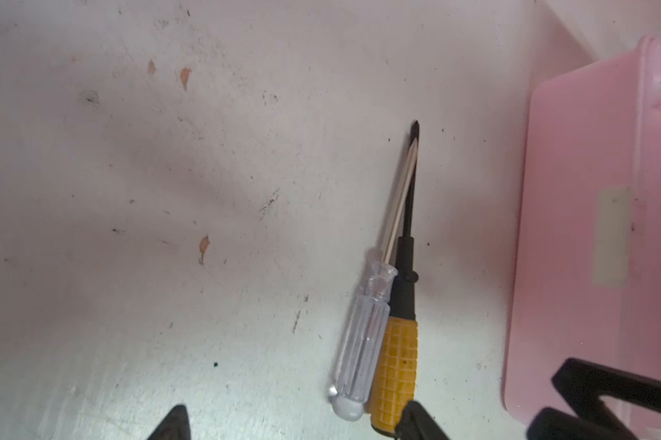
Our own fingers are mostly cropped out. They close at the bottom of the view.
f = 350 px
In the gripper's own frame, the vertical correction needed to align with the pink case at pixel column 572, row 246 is 1in down.
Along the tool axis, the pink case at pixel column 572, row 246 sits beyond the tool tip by 6in.
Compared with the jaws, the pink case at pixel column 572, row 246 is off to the right.
